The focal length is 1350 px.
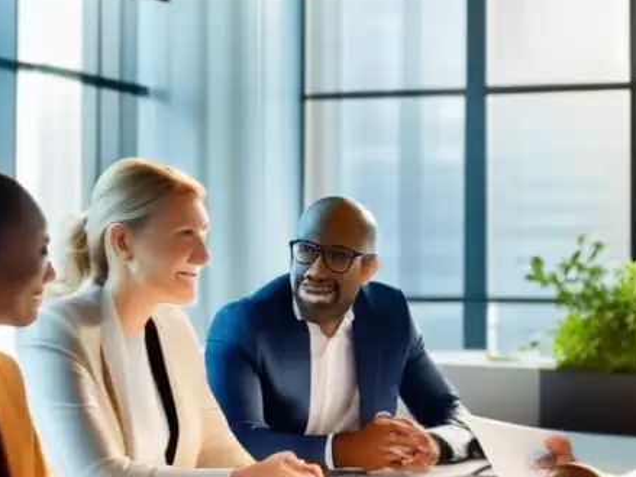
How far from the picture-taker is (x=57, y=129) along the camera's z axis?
25.5ft

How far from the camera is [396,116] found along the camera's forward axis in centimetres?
982

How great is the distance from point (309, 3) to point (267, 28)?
0.61 m

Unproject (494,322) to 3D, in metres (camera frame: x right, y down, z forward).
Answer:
(1.24, 0.59, 9.48)

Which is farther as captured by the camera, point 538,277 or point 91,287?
point 538,277

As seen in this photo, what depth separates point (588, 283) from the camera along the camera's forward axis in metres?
4.31

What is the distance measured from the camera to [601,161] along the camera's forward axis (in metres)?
9.51

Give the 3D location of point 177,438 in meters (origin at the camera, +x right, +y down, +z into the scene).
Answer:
(-0.29, 0.42, 2.81)

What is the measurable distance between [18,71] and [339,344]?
4.19 metres

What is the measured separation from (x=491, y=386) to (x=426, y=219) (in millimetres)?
5497

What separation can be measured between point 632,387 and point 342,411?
38.6 inches

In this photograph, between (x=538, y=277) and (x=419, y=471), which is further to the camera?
(x=538, y=277)

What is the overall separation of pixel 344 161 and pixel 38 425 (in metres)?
7.40

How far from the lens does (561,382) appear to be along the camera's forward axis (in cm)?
418

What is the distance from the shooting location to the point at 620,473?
2975 mm

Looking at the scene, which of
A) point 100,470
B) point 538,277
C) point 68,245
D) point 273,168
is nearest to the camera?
point 100,470

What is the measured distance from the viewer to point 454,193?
31.9ft

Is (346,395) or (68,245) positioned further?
(346,395)

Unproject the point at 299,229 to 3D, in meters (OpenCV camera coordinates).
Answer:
(-0.05, -0.02, 3.42)

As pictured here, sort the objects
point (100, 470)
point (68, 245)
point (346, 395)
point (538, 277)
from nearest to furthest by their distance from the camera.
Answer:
point (100, 470)
point (68, 245)
point (346, 395)
point (538, 277)

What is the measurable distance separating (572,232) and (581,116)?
81cm

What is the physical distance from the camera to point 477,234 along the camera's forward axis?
963 centimetres

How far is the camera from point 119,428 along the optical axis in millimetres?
2646
